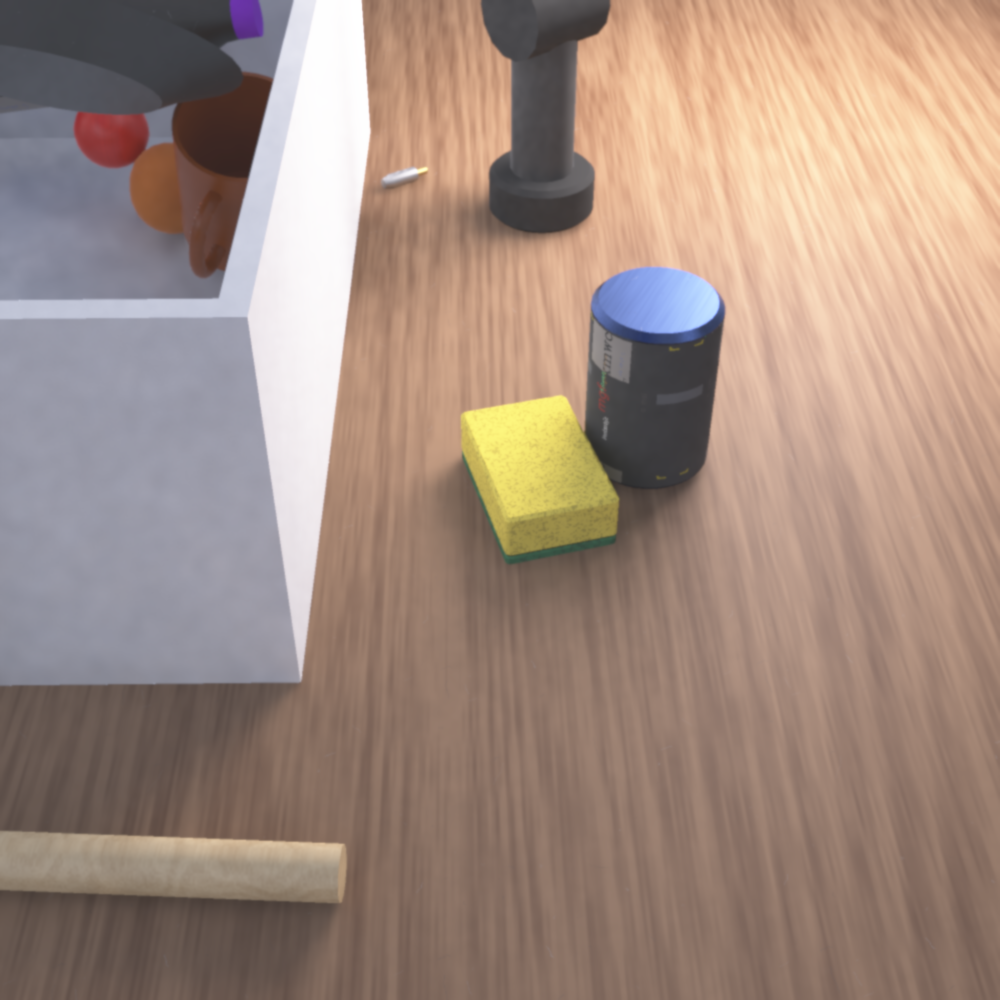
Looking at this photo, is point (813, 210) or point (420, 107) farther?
point (420, 107)

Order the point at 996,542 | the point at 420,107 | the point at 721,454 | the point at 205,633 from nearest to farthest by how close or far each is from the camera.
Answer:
the point at 205,633, the point at 996,542, the point at 721,454, the point at 420,107

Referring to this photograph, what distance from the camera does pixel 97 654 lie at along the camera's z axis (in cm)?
67.9

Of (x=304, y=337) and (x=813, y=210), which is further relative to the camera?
(x=813, y=210)

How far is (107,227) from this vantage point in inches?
40.26

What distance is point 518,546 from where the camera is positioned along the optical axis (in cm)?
74.9

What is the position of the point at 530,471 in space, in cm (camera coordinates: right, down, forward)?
(1.7, -1.6, 76.5)

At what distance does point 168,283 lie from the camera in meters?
0.965

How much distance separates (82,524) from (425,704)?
187 millimetres

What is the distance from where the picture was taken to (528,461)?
2.530 ft

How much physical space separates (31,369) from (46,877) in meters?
0.216

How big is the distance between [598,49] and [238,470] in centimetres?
80.3

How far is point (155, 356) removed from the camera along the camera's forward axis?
56.1cm

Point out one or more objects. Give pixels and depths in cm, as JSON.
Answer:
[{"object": "plug", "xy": [403, 177], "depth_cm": 106.8}, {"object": "sponge", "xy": [538, 479], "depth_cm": 76.0}]

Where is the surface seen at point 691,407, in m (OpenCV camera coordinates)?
(0.107, -0.052, 0.767)

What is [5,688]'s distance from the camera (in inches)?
27.23

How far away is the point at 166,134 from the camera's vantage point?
1.129 meters

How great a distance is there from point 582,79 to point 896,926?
843 mm
